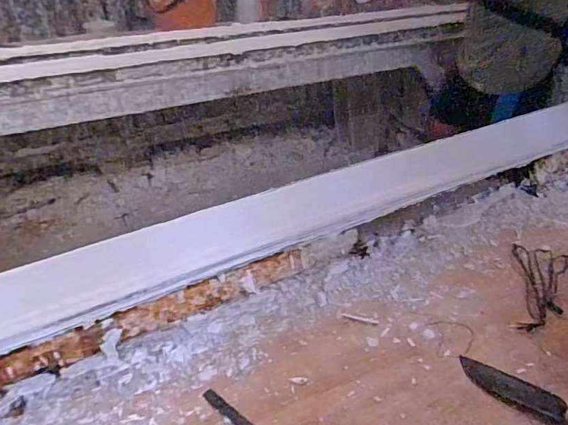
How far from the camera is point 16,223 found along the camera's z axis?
6.816ft

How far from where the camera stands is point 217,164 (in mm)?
2422

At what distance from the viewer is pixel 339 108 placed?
8.085ft

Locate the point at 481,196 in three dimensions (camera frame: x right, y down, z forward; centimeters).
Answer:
(31.3, -2.5, 70.6)

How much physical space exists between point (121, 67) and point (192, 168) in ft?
3.629

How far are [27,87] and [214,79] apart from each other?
445 millimetres

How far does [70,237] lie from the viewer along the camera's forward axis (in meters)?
2.117

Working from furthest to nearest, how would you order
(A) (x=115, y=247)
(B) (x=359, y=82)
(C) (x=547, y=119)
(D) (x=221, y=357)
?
(B) (x=359, y=82) → (C) (x=547, y=119) → (A) (x=115, y=247) → (D) (x=221, y=357)

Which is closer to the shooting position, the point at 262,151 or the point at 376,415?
the point at 376,415

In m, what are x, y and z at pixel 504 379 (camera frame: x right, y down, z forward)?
(0.226, 0.171, 0.464)

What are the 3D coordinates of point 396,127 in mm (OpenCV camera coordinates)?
(566, -431, 2279)

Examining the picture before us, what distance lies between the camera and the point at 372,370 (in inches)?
19.29

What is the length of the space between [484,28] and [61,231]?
1830mm

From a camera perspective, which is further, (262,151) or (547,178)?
(262,151)

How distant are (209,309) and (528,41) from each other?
114.5 cm

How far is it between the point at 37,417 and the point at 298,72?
1.167 m

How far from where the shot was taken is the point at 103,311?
0.520 m

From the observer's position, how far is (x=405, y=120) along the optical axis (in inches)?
87.15

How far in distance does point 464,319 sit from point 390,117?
188.9cm

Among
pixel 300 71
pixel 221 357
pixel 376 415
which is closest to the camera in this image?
pixel 376 415

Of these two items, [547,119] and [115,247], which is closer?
[115,247]

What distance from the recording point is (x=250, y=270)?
1.887ft

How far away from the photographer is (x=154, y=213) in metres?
2.222
